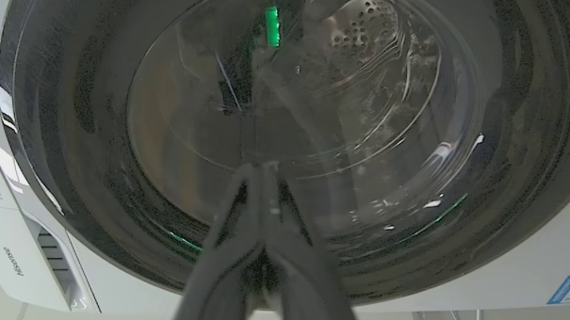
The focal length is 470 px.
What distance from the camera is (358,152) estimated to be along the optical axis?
500 mm

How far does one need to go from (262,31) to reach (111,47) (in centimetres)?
12.7

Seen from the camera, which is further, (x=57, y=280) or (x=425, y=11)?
(x=57, y=280)

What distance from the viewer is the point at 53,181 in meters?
0.399

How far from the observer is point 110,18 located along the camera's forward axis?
1.003ft

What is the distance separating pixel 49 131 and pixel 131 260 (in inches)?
6.68

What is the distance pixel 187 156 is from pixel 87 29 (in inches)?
7.00

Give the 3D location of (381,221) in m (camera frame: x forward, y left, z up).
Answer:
(0.515, -0.104, -0.067)

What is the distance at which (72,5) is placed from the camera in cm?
29.3

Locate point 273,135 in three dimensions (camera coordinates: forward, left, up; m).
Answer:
(0.474, 0.012, 0.026)

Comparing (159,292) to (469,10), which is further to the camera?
(159,292)

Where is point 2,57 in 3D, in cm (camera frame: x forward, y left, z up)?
(32.7, 20.9, 7.6)

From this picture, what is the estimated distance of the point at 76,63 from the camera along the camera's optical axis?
327mm

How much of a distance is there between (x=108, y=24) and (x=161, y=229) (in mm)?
230

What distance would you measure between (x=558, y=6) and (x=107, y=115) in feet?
1.124

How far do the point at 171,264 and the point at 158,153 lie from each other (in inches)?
5.00

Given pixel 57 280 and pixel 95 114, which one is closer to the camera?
pixel 95 114

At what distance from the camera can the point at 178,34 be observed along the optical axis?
354 millimetres

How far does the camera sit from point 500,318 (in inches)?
41.13

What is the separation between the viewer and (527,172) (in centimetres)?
42.3

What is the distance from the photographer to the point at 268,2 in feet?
1.215
